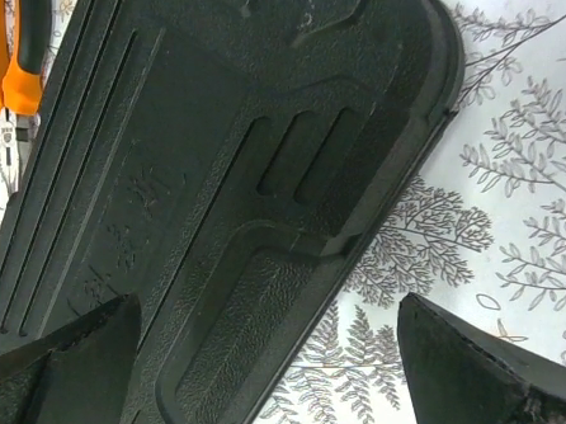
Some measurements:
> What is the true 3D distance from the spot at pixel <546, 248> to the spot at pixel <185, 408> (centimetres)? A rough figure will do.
14 centimetres
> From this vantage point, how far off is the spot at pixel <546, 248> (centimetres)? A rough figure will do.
18 centimetres
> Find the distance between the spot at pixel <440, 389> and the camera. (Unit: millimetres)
109 millimetres
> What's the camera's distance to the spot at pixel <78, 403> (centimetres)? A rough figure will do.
10 centimetres
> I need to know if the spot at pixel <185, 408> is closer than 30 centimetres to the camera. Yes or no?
Yes
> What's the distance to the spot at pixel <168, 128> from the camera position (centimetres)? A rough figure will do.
17 centimetres
